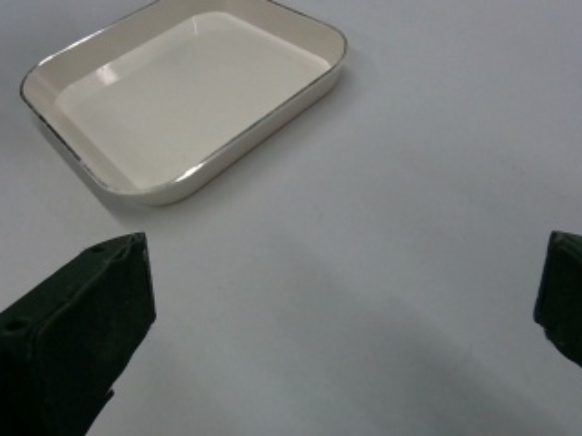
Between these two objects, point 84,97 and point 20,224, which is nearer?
point 20,224

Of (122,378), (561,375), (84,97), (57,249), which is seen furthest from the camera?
(84,97)

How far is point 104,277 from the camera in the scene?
0.073 metres

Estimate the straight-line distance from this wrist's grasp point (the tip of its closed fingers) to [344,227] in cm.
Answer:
5.4

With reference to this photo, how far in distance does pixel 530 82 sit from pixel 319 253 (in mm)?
148

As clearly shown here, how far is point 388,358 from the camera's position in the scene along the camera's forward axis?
0.434 feet

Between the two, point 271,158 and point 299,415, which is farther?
point 271,158

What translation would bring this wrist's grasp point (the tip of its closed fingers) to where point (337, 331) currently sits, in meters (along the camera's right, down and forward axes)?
(0.003, 0.032, 0.029)

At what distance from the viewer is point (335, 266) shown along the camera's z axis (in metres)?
0.156

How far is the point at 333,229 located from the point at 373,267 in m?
0.024

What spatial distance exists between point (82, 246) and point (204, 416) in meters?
0.097

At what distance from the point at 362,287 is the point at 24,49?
0.304m

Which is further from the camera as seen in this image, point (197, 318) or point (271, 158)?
point (271, 158)

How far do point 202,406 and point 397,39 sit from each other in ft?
0.735

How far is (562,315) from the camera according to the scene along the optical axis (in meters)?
0.078

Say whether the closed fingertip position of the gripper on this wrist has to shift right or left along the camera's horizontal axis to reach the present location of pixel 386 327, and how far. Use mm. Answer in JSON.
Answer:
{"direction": "right", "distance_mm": 21}

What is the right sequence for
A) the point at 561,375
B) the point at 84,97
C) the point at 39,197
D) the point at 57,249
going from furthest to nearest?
the point at 84,97 > the point at 39,197 > the point at 57,249 > the point at 561,375

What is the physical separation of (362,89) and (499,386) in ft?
0.517

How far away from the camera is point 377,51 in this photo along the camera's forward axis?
234mm

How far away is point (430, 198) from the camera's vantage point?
6.60 inches

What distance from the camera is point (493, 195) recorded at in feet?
0.539

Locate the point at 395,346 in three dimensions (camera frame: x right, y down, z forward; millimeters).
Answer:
(36, 44, 135)

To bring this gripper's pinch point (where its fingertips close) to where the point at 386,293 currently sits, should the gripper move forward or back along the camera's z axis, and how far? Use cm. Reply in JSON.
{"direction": "forward", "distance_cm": 3.4}

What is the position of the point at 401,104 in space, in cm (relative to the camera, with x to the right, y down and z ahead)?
(5.8, -6.0, 20.4)

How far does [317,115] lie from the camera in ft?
0.683

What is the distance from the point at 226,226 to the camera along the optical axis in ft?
0.573

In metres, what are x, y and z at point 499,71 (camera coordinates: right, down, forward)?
(0.114, -0.080, 0.210)
